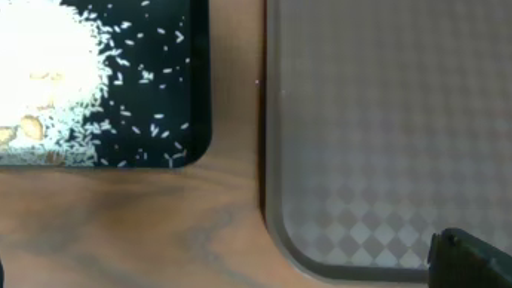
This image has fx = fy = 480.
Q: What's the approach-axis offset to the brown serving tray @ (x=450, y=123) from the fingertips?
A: Approx. 0.254 m.
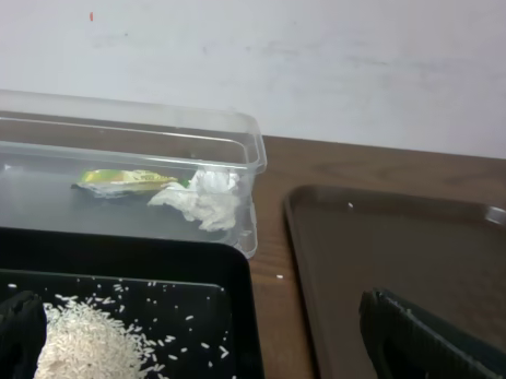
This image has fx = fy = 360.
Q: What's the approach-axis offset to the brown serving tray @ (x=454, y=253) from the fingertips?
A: Approx. 0.240 m.
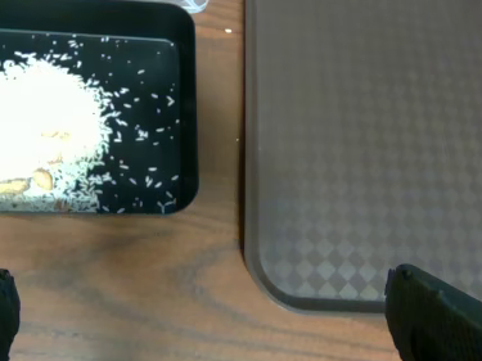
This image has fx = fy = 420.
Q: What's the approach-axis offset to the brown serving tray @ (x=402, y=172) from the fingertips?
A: Approx. 0.256 m.
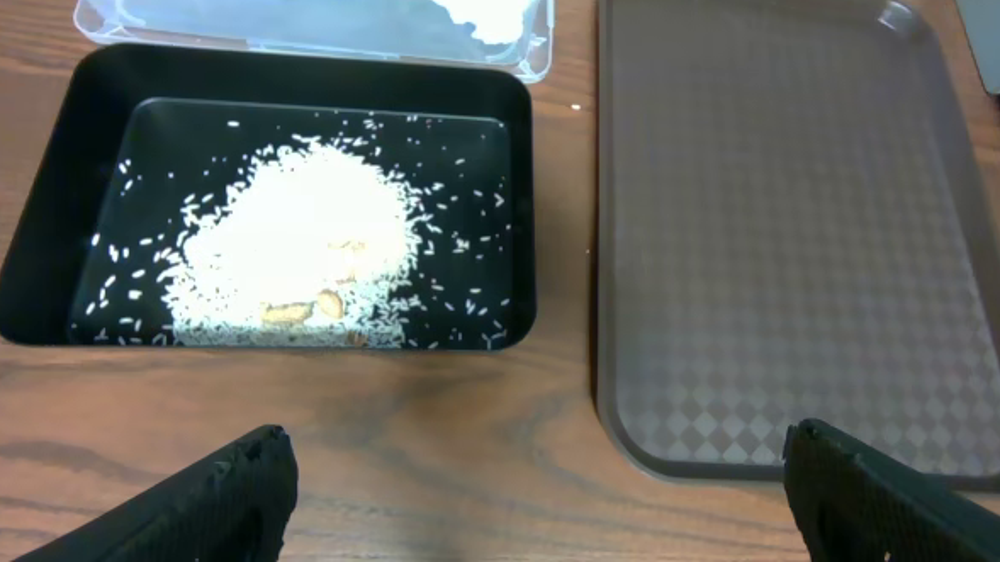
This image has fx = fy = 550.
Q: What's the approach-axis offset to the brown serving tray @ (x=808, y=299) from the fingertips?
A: Approx. 0.254 m.
